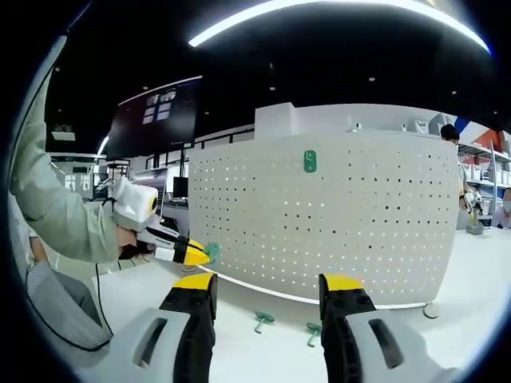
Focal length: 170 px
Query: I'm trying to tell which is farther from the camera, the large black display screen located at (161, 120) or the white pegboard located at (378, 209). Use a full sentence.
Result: Measured from the camera, the farther of the large black display screen located at (161, 120) and the white pegboard located at (378, 209) is the large black display screen.
